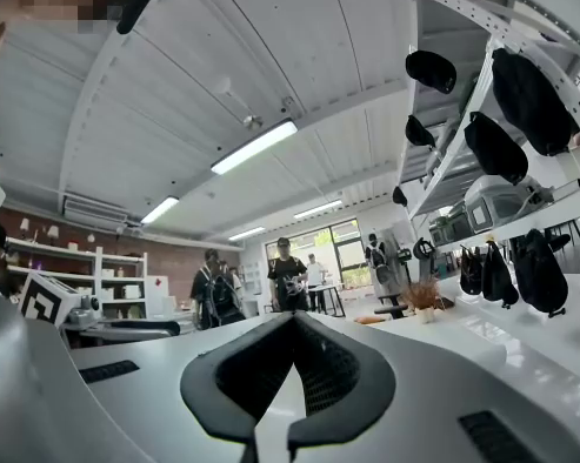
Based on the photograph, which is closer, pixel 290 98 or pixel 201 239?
pixel 290 98

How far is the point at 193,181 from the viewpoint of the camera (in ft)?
9.04

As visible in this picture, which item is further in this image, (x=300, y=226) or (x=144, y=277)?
(x=300, y=226)

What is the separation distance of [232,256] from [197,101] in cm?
420.5

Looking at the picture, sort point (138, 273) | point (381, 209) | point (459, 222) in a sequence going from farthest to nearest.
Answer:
point (381, 209)
point (138, 273)
point (459, 222)

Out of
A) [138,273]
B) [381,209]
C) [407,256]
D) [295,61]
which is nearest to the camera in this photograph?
[295,61]

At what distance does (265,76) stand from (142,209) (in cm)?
360.1

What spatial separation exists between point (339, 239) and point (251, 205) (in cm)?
261.8

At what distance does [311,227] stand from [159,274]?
425.1 centimetres

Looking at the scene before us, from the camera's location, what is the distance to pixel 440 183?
3.018 feet

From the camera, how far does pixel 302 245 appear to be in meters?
5.15

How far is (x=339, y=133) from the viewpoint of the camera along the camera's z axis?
7.772ft

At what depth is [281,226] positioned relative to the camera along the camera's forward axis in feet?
17.20

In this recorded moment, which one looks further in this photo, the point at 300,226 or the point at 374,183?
the point at 300,226

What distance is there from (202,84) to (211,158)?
115.8 centimetres

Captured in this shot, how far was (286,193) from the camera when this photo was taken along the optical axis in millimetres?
3859

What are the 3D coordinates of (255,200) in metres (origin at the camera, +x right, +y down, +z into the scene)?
(-0.766, -0.698, 3.906)

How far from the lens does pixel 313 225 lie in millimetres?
5136

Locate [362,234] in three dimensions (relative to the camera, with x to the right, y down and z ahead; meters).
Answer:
(2.052, 0.089, 4.784)

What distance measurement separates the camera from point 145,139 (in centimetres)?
174.9

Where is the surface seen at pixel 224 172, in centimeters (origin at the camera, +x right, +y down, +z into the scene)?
(-87.4, -78.3, 220.5)

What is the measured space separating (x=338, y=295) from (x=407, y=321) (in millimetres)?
3087

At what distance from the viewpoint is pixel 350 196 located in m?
4.57
